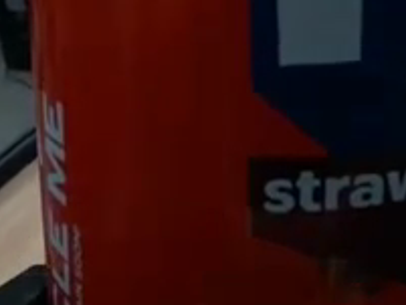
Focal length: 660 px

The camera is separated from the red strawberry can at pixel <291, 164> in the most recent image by 7 centimetres.
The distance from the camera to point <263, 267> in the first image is 7 centimetres.
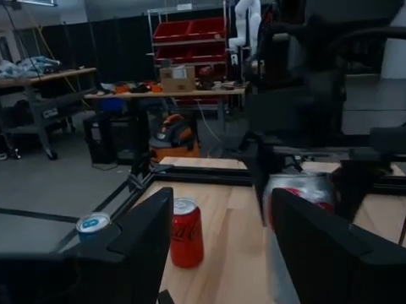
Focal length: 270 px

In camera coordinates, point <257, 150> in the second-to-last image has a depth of 7 centimetres.
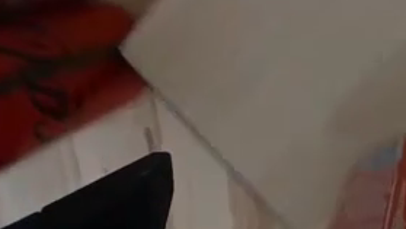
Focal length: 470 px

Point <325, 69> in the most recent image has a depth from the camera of 20 centimetres.
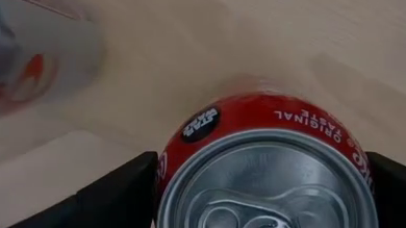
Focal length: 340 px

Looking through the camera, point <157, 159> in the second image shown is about 235 centimetres away.
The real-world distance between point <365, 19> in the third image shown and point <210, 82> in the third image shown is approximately 8 centimetres.
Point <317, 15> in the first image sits 6 centimetres from the camera.
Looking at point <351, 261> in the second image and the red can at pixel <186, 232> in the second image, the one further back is the red can at pixel <186, 232> in the second image.
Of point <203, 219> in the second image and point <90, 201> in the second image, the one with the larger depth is point <90, 201> in the second image.
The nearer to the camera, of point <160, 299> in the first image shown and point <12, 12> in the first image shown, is point <160, 299> in the first image shown.
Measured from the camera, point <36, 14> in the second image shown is 428 centimetres away.
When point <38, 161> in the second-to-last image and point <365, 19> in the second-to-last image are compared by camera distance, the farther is point <38, 161> in the second-to-last image.
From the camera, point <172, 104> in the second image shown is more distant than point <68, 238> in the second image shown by 177 centimetres.
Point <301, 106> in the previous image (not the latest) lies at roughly 21 centimetres from the camera.
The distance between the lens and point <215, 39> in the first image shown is 6 centimetres.
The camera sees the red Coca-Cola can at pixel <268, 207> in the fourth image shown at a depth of 8 centimetres.
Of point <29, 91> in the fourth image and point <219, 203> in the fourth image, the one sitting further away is point <29, 91> in the fourth image.
